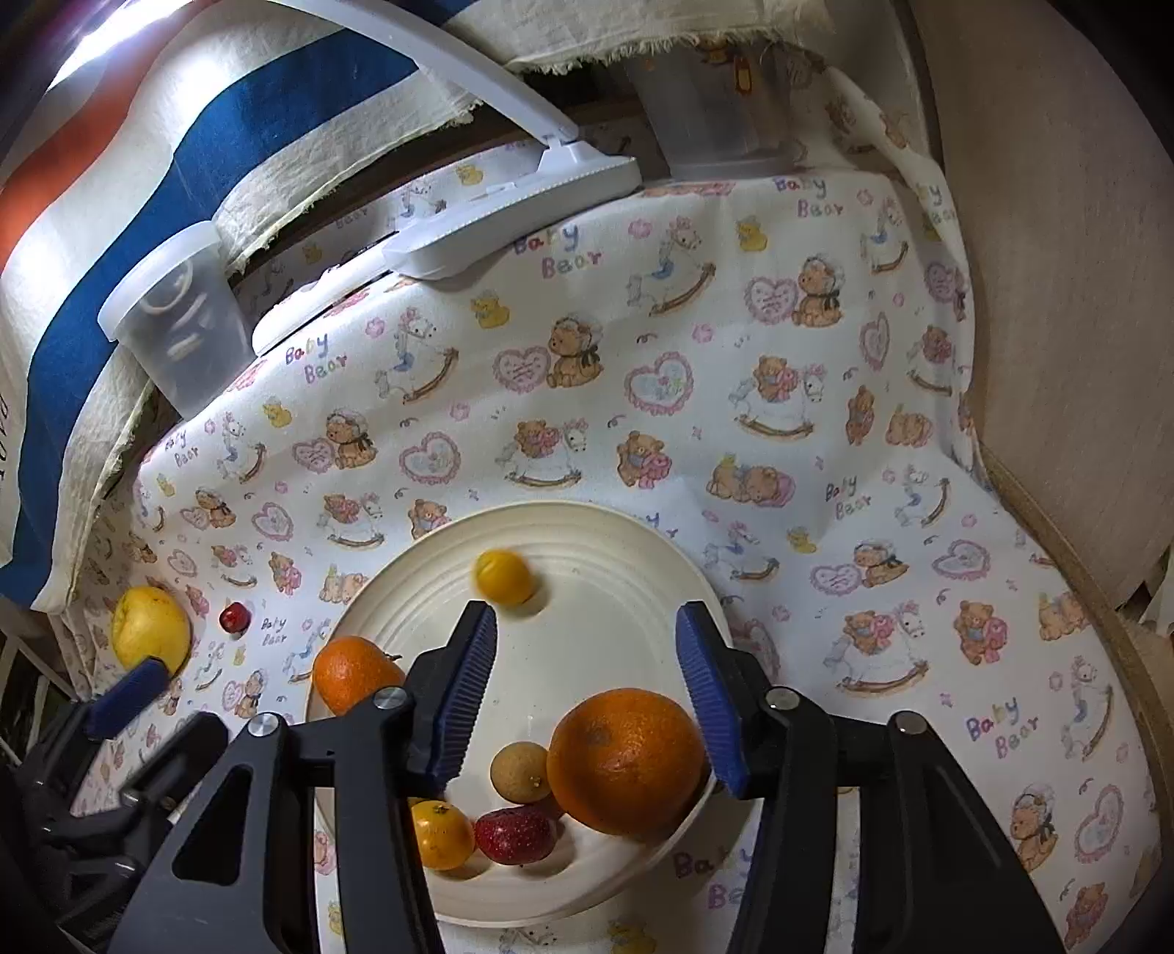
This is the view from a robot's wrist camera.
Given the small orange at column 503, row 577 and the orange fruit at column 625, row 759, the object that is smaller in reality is the small orange.
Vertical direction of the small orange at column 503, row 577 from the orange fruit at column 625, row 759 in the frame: up
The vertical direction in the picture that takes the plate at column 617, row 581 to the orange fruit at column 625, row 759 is down.
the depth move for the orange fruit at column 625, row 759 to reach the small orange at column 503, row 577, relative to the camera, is farther
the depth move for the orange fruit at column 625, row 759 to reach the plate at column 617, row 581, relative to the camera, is farther
